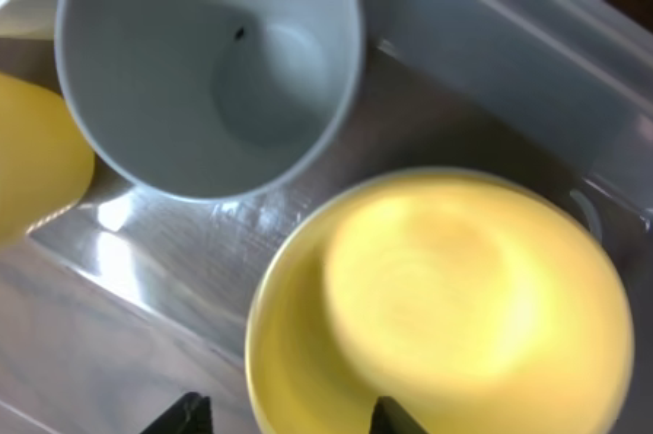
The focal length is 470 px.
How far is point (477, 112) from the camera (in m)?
0.19
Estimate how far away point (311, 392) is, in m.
0.19
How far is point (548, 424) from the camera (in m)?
0.17
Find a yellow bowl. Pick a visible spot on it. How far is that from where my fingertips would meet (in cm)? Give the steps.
Where the fingertips would meet: at (284, 433), depth ≈ 9.5 cm
Yellow bowl: at (440, 299), depth ≈ 19.6 cm
Forward = object depth - fingertip depth = 19.6 - 9.5 = 10.1 cm
Right of the fingertips ≈ 6.5 cm
Down from the fingertips ≈ -1.9 cm
Distance = sqrt(forward^2 + right^2 + down^2) = sqrt(10.1^2 + 6.5^2 + (-1.9)^2) = 12.2 cm
